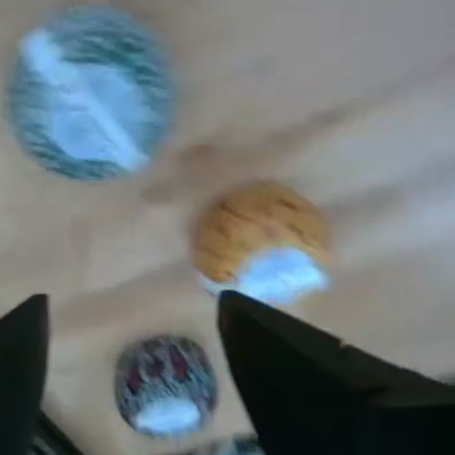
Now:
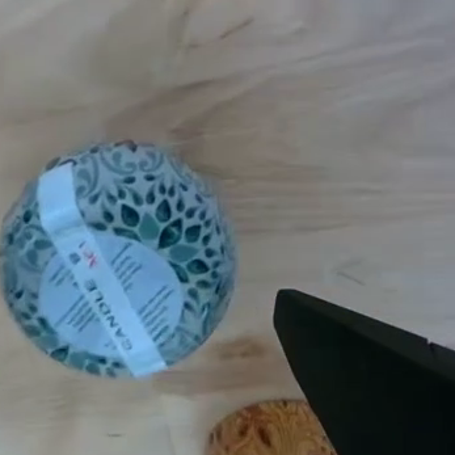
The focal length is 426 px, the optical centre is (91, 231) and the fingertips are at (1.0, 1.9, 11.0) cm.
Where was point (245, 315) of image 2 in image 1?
[192, 124]
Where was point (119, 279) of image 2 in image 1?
[99, 97]
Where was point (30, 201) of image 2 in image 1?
[20, 58]
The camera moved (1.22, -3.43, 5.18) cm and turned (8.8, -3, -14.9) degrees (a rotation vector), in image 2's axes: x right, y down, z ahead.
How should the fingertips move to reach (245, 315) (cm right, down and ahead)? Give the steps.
In image 1: (192, 124)
Lens distortion: small
Corrected for the turn = (192, 124) rotated by (-8.8, 3, 14.9) degrees = (229, 222)
Shift in y = 222 - 315 = -93 px
Pixels from centre = 222 - 231 = -9 px
Depth = (focal length * move down - pixels from centre * move ahead) / shift = (426 * (-3.43) - (-9) * 5.18) / (-93) = (-1461.18 - (-46.62)) / (-93) = -1414.56 / (-93) = 15.2 cm
Right of the camera = (x - centre x) * depth / focal length = (245 - 91) * 15.2 / 426 = 5.5 cm
Down from the camera = (y - centre y) * depth / focal length = (315 - 231) * 15.2 / 426 = 3.0 cm
From the fingertips = (right, down, depth) - fingertips = (5.5, 3.0, 15.2) - (1.0, 1.9, 11.0) = (4.5, 1.1, 4.2) cm
Between the fingers? no
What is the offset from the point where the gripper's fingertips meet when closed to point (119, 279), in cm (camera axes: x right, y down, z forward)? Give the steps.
In image 1: (99, 97)
Lens distortion: small
Corrected for the turn = (99, 97) rotated by (-8.8, 3, 14.9) degrees = (145, 174)
Shift in y = 174 - 279 = -105 px
Pixels from centre = 174 - 231 = -57 px
Depth = (focal length * move down - pixels from centre * move ahead) / shift = (426 * (-3.43) - (-57) * 5.18) / (-105) = (-1461.18 - (-295.26)) / (-105) = -1165.92 / (-105) = 11.1 cm
Right of the camera = (x - centre x) * depth / focal length = (119 - 91) * 11.1 / 426 = 0.7 cm
Down from the camera = (y - centre y) * depth / focal length = (279 - 231) * 11.1 / 426 = 1.3 cm
From the fingertips = (right, down, depth) - fingertips = (0.7, 1.3, 11.1) - (1.0, 1.9, 11.0) = (-0.3, -0.6, 0.1) cm
Between the fingers? yes
